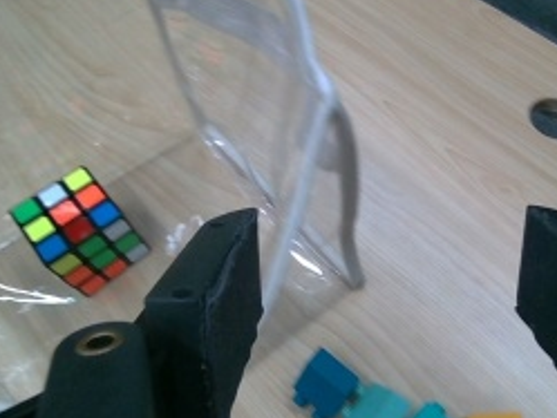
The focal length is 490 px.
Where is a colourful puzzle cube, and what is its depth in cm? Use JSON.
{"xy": [72, 224], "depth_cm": 31.2}
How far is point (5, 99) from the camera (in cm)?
43.9
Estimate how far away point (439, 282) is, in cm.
35.7
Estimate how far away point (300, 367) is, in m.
0.325
